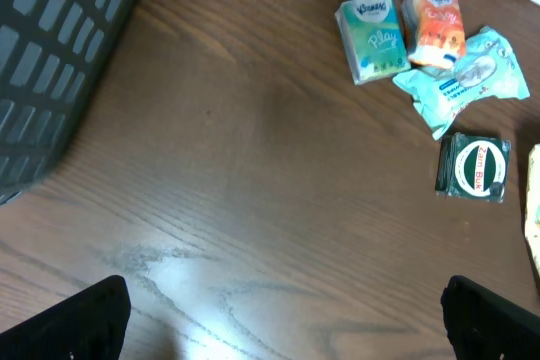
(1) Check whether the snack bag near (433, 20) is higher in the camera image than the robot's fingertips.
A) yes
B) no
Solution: A) yes
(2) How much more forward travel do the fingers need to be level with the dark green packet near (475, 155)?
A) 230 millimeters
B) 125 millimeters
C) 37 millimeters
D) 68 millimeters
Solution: A) 230 millimeters
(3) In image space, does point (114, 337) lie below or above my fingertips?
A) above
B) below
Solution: B) below
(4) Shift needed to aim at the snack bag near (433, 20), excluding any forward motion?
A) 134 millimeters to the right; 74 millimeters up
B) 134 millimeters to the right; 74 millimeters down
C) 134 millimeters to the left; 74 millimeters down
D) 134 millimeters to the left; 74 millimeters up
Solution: A) 134 millimeters to the right; 74 millimeters up
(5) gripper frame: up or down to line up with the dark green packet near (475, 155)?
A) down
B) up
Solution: A) down
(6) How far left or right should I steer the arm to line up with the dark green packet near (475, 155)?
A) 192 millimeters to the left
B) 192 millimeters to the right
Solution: B) 192 millimeters to the right
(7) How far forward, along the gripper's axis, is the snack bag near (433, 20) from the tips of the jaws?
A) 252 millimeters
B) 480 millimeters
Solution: A) 252 millimeters
